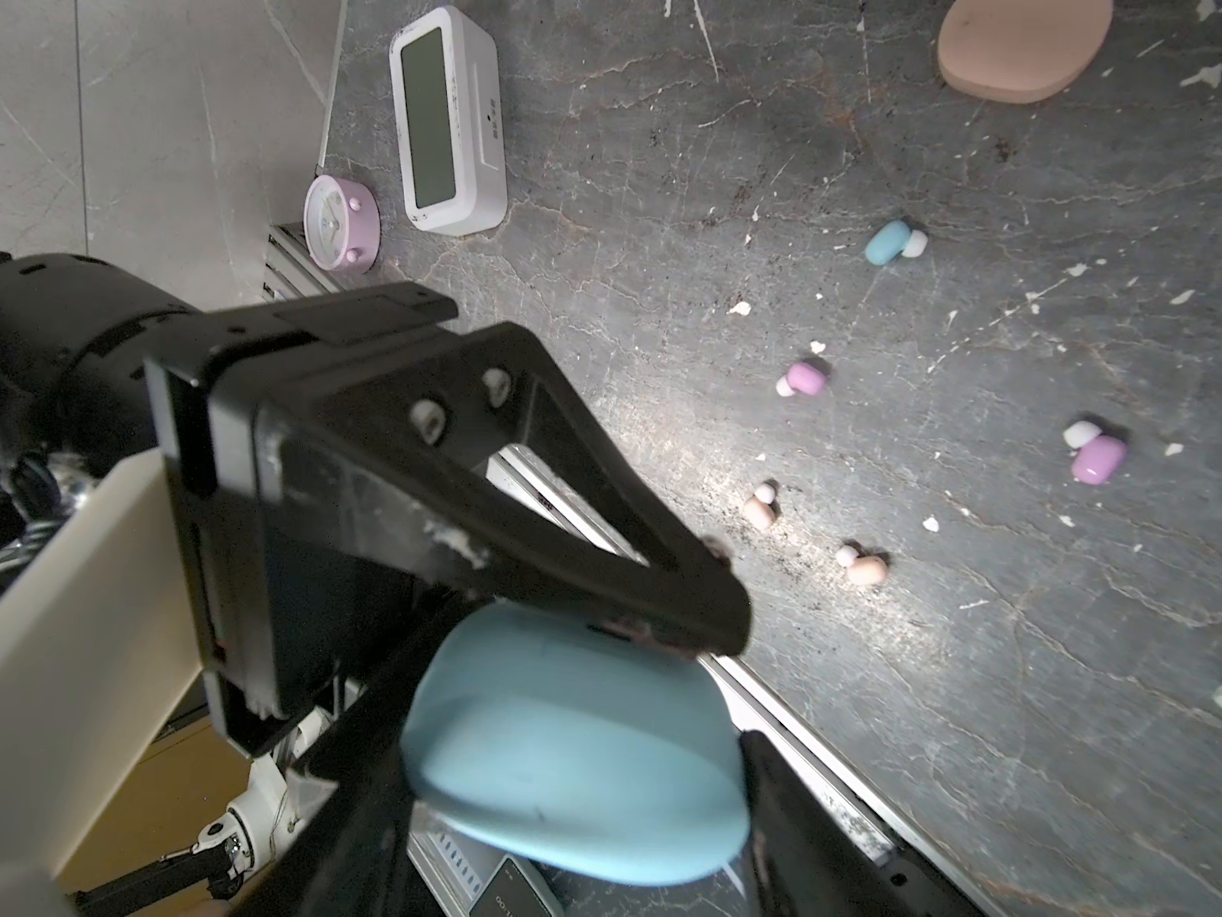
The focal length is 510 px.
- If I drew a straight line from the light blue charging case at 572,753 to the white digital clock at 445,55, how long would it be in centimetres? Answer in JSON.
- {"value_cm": 44.2}
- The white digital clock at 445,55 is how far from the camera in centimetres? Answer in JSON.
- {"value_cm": 37.2}
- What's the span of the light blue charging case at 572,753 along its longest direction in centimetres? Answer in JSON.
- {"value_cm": 5.5}
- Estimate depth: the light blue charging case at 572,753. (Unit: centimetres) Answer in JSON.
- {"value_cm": 7.9}
